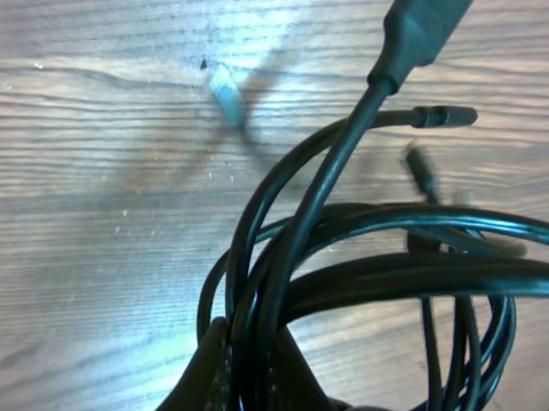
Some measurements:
- Between pixel <21, 283> and pixel <525, 142>, how much farther out is the latter?
- 5.0 cm
- As seen in the photo, which lies farther from the camera: pixel <371, 351> or pixel <188, 30>?
- pixel <371, 351>
- Say the depth of pixel <304, 102>.
- 21.8 cm
